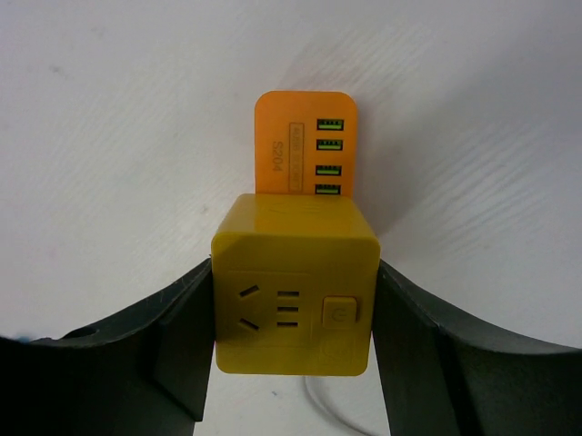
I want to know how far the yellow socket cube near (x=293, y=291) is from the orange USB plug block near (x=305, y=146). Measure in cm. About 7.4 centimeters.
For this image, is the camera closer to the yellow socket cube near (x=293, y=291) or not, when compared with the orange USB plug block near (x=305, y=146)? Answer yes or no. yes
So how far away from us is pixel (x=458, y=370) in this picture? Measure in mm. Looks like 64 millimeters.
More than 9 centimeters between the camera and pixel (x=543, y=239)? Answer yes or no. yes
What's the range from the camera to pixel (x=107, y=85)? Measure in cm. About 22.4 centimeters from the camera.
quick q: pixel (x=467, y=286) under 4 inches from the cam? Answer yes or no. no
